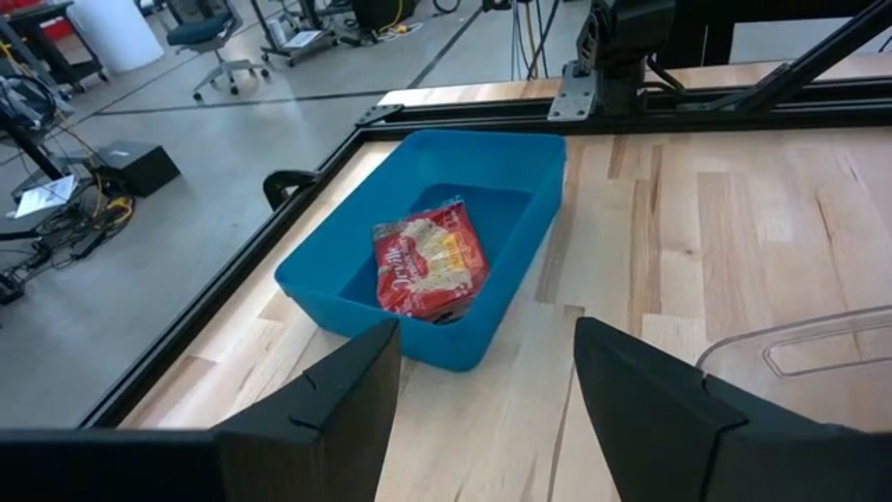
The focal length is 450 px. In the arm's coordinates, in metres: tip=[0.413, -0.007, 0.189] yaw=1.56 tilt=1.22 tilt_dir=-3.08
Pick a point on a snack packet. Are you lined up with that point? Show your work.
Snack packet: pixel (424, 265)
Going straight down, the gripper lands: below the image
Offset right in the image ≈ -0.072 m
Offset up in the image ≈ 0.236 m
Image right, in the arm's axes = (cos(yaw), sin(yaw)) = (cos(1.56), sin(1.56)) = (0.011, 1.000)
Image up, in the arm's axes = (-sin(yaw), cos(yaw)) = (-1.000, 0.011)
Move = offset right * image right + offset up * image up = -0.072 * (0.011, 1.000) + 0.236 * (-1.000, 0.011) = (-0.237, -0.069) m
Target = tip + move = (0.413, -0.007) + (-0.237, -0.069) = (0.176, -0.076) m
Length of the move = sqrt((-0.237)^2 + (-0.069)^2) = 0.247 m
Lined up (within 0.02 m)? 0.247 >= 0.02, so no
